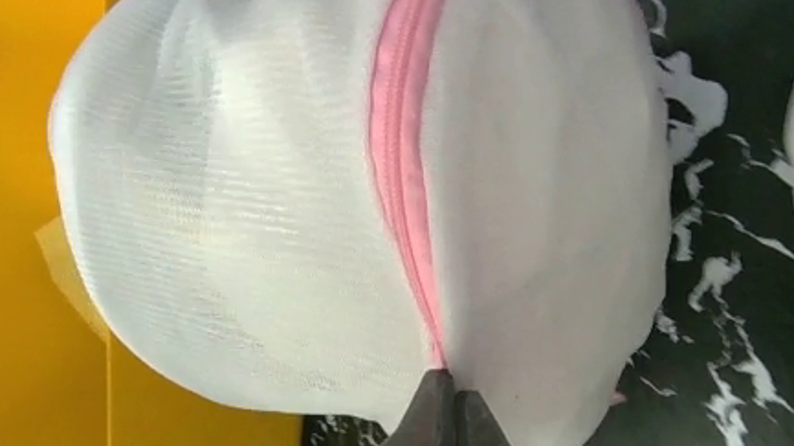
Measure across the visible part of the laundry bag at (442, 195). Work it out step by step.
Physical size ≈ 15.4 cm
Edge pixels: (78, 261), (666, 156)
Size in the image = √((666 - 78)² + (261 - 156)²) = 597 px
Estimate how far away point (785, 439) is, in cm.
24.1
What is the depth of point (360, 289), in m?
0.155
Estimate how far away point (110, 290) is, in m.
0.180
